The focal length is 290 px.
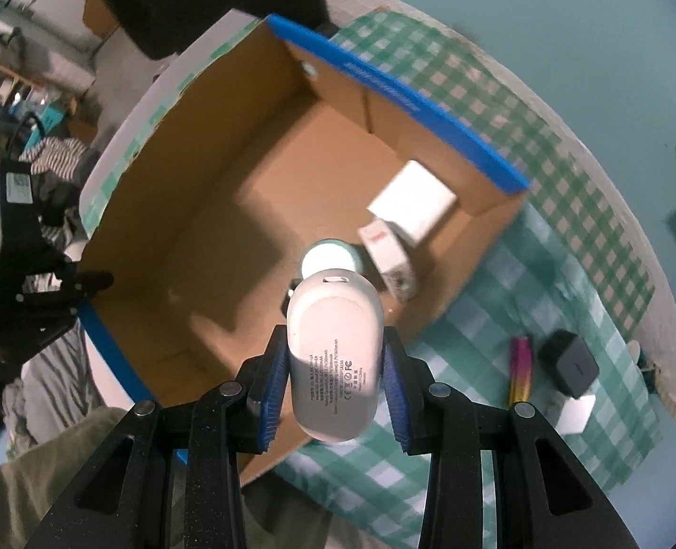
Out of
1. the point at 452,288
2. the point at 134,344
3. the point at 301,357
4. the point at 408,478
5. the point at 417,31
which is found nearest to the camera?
the point at 301,357

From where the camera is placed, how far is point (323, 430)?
0.111 meters

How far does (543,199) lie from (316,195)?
56.9 centimetres

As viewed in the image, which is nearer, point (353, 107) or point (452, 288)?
point (452, 288)

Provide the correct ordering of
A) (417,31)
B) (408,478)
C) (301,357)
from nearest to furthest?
(301,357) → (408,478) → (417,31)

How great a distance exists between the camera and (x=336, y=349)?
0.102 m

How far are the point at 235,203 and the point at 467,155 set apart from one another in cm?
22.1

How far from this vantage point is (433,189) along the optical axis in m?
0.223

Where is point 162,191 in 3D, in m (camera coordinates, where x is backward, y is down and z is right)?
(-0.222, -0.074, -0.159)

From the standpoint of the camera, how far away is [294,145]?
26.8cm

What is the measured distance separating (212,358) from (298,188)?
200 mm

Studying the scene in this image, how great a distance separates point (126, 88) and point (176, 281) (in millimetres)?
1732

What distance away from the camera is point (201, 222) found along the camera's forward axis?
0.284 meters

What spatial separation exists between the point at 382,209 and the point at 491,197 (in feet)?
0.287

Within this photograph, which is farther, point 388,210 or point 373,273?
point 373,273

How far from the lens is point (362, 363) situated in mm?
103

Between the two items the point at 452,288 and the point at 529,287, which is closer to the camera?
the point at 452,288

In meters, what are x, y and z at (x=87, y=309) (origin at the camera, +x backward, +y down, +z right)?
(-0.200, 0.036, -0.236)

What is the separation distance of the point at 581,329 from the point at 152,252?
472mm

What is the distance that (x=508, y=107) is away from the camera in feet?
1.731

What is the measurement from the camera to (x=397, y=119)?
18.9 cm

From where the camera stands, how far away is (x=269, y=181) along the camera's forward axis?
0.273m

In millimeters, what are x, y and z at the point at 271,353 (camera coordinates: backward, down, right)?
(-98, 28, -23)
